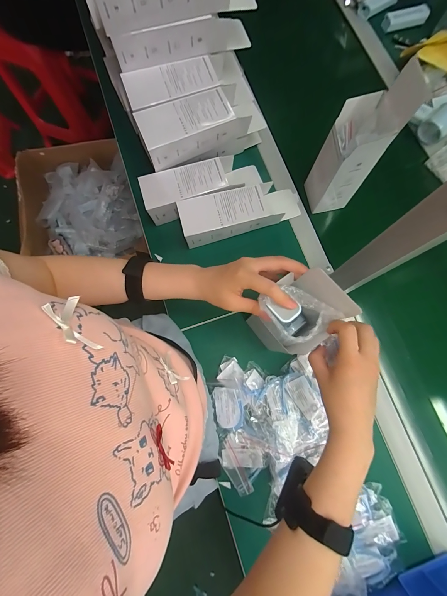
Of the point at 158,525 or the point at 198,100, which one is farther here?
the point at 198,100

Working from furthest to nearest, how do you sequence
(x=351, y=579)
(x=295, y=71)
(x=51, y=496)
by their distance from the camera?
1. (x=295, y=71)
2. (x=351, y=579)
3. (x=51, y=496)

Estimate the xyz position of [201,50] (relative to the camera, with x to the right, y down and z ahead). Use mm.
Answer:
(-39, -443, 477)

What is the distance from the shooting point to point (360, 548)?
0.408 metres

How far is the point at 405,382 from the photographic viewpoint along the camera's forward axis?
91.7cm

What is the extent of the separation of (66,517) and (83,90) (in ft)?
5.686

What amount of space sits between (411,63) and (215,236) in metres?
0.363

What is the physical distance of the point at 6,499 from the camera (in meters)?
0.119

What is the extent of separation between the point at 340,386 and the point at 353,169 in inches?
13.98

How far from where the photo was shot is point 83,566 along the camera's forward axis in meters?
0.135

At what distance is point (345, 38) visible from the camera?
2.538 ft

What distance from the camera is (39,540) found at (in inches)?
4.92

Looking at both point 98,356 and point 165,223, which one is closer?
point 98,356

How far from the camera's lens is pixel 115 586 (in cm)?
14.2

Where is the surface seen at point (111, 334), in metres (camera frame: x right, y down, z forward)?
(-0.089, 0.029, 0.211)

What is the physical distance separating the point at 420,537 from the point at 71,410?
61.4 centimetres

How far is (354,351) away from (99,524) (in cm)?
26.1

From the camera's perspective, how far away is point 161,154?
0.473 m

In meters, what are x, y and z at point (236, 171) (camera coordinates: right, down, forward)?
(0.029, -0.284, 0.597)

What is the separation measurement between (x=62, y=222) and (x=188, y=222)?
3.044 ft

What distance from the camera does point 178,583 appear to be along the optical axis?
39.9 centimetres

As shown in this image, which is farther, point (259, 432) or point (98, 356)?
point (259, 432)

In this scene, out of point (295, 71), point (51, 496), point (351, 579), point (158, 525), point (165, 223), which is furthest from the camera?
point (295, 71)
